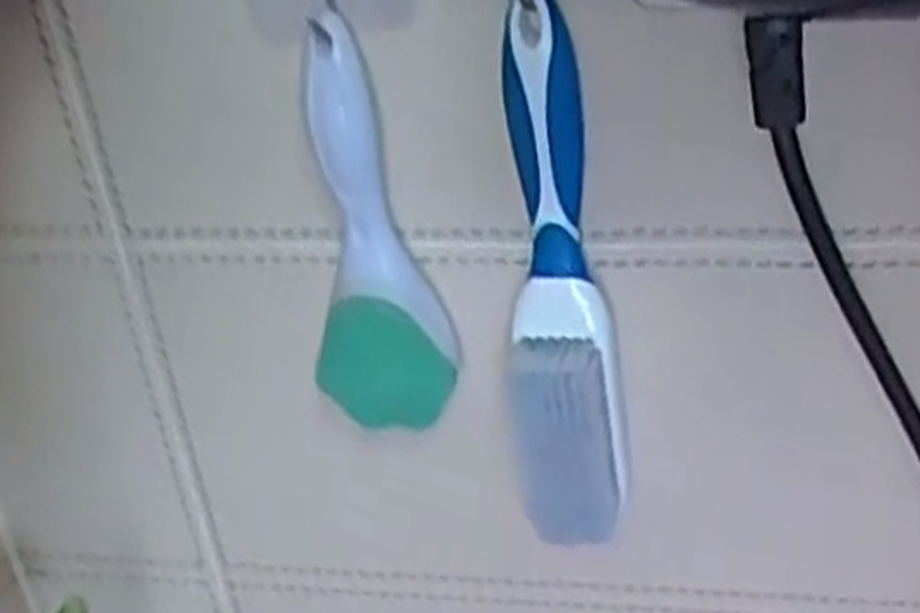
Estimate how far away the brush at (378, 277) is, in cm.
46.2
